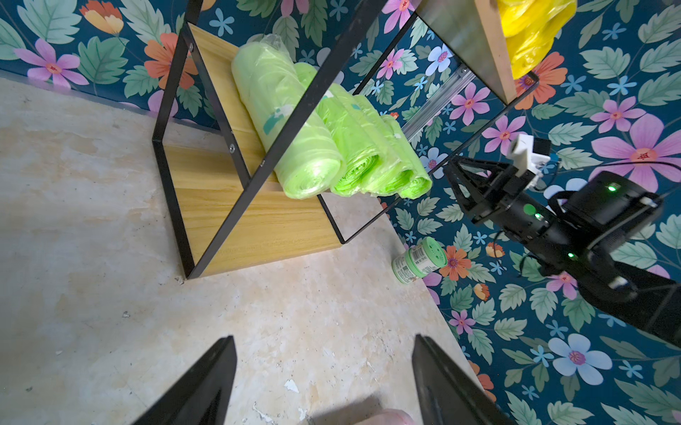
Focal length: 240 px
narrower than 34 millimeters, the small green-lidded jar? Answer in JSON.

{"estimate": false}

